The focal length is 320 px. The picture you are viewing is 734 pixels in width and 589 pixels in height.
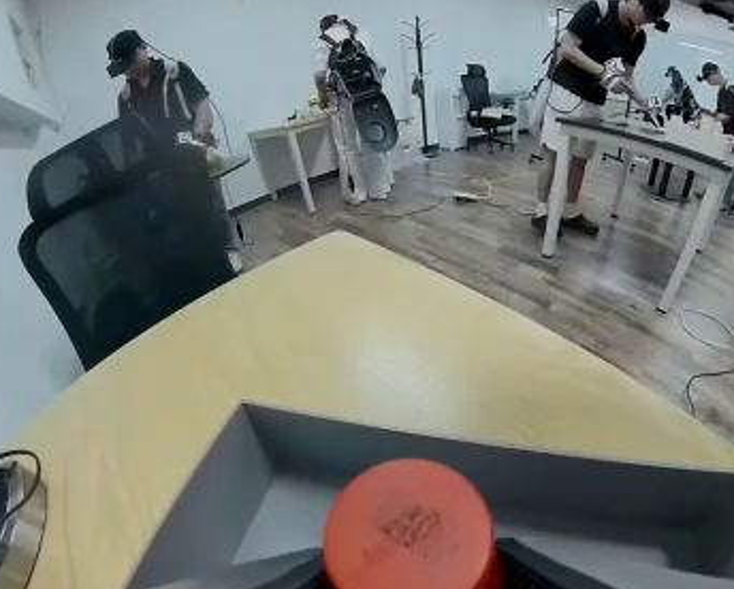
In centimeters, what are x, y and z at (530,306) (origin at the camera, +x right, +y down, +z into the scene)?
(78.0, 2.9, 145.0)

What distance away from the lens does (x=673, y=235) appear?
1911 mm

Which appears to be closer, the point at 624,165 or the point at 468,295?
the point at 468,295

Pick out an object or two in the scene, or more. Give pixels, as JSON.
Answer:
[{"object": "coat stand", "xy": [419, 80]}]

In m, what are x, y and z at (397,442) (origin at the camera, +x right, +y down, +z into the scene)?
(0.012, 0.061, 0.124)

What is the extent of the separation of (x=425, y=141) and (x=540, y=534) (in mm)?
5026

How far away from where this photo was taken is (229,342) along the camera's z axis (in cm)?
30.5

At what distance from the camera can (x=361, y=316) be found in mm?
291

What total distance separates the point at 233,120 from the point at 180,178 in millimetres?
3120

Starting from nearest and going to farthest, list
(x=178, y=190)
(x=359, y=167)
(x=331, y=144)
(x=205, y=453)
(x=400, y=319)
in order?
(x=205, y=453) → (x=400, y=319) → (x=178, y=190) → (x=359, y=167) → (x=331, y=144)

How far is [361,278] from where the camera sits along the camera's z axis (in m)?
0.35

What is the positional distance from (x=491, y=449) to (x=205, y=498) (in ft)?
0.44

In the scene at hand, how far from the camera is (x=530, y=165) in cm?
361.9

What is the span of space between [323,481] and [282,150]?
4130mm

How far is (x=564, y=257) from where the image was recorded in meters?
1.78

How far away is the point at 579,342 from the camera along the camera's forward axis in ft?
3.91

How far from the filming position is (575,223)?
6.792ft

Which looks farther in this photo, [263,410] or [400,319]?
[400,319]
